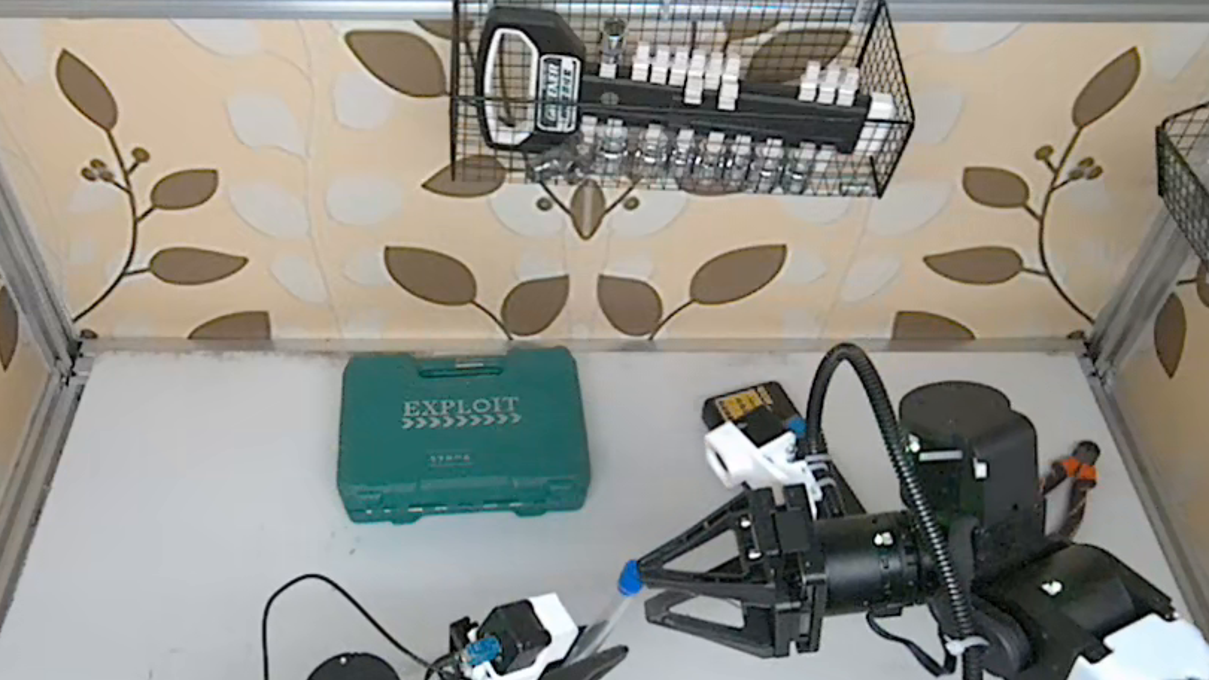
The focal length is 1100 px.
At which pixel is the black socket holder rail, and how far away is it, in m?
(534, 90), 0.863 m
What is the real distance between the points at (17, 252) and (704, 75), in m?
0.736
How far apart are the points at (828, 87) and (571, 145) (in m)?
0.204
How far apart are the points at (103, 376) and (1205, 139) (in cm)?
108.1
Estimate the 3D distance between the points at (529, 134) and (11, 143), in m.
0.536
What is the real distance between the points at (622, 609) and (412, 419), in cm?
47.7
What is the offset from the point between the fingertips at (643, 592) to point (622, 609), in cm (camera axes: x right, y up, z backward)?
-1.2, -1.1, -0.9
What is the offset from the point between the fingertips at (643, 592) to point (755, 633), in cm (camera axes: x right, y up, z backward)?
6.8, -2.5, -0.1
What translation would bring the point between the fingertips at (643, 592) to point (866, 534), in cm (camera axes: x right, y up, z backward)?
12.3, 3.8, 3.6
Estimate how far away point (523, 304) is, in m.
1.221
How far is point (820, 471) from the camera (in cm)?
68.6
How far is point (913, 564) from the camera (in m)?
0.617
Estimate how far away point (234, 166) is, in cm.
108.5
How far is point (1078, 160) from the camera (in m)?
1.078
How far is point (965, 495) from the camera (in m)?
0.578
